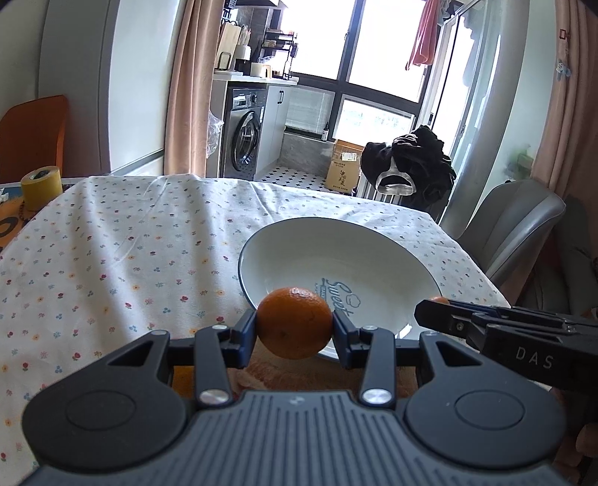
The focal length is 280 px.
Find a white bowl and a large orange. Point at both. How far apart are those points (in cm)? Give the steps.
White bowl: at (364, 274), depth ≈ 31.6 cm
Large orange: at (293, 319), depth ≈ 12.7 cm
Difference across the image ≈ 8.0 cm
Depth difference = 31.6 - 12.7 = 18.9 cm
Distance = √(difference across the image² + depth difference²) = √(8.0² + 18.9²) = 20.5 cm
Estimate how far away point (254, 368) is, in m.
0.186
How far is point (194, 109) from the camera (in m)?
1.054
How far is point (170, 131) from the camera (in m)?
1.008
